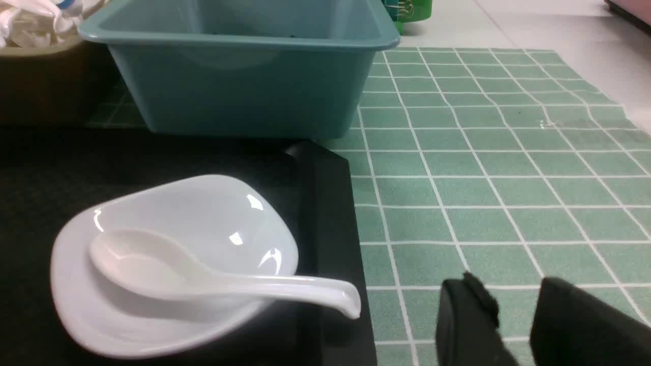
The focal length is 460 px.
Q: For the log: distance between the spot at column 270, row 224 and the spot at column 169, row 50 (metres)?
A: 0.145 m.
Q: depth from camera for the spot at column 270, row 224
[metres]
A: 0.281 m.
Q: The spot at column 23, row 264 and the spot at column 150, row 288: distance (metres)?
A: 0.094 m.
Q: So how far away from us is the spot at column 225, row 107 in this picture (metres)?
A: 0.365 m.
Q: The spot at column 225, row 107 is how far from the spot at column 430, row 313 (metres)?
A: 0.219 m.
Q: Does the spot at column 169, row 50 lie beyond 0.15 m of the camera? Write 1 for yes and 0 for no.
A: 1
